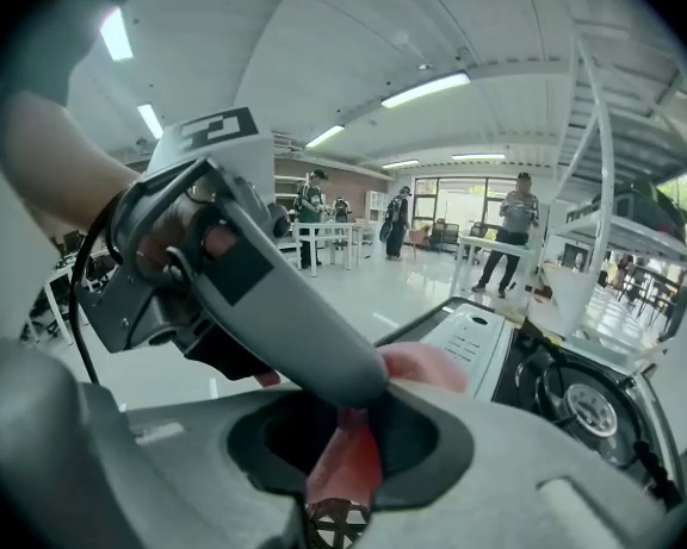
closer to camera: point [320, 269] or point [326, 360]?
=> Point [326, 360].
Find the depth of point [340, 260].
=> Approx. 3.57 meters.
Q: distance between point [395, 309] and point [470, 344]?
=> Approx. 1.73 meters.
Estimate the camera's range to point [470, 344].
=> Approx. 0.16 meters.
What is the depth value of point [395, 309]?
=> Approx. 1.82 meters.
